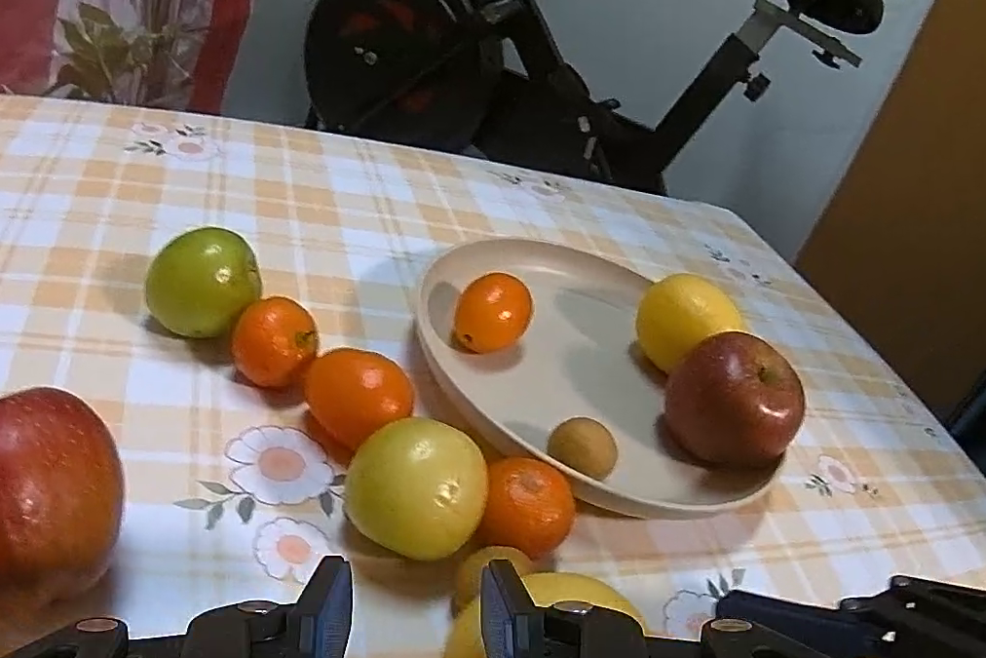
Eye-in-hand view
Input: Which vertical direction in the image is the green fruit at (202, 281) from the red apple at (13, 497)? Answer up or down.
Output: Up
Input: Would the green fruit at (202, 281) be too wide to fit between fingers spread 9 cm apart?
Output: No
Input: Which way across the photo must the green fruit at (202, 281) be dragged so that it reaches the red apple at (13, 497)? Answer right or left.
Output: Left
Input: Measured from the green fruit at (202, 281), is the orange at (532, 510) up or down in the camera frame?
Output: Down
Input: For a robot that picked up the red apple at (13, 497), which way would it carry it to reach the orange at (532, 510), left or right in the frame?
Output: Right
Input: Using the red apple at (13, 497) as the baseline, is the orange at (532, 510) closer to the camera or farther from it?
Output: Farther
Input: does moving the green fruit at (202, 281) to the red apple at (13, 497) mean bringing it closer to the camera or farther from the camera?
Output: Closer
